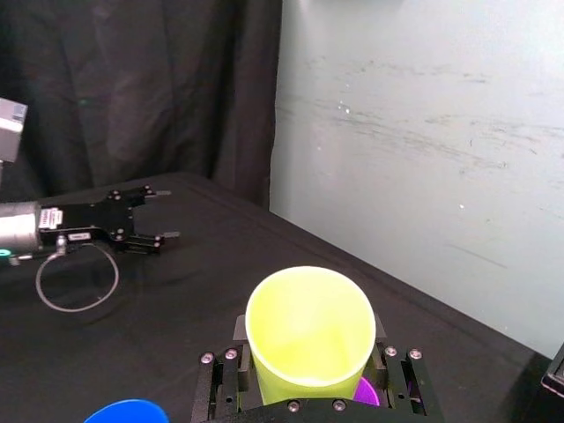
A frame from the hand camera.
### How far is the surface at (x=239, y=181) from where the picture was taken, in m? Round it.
0.97

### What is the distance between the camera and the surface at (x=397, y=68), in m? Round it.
0.71

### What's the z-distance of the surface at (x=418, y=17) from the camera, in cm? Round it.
65

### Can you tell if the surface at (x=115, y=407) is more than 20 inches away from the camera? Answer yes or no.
no

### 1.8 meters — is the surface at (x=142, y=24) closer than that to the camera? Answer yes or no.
yes

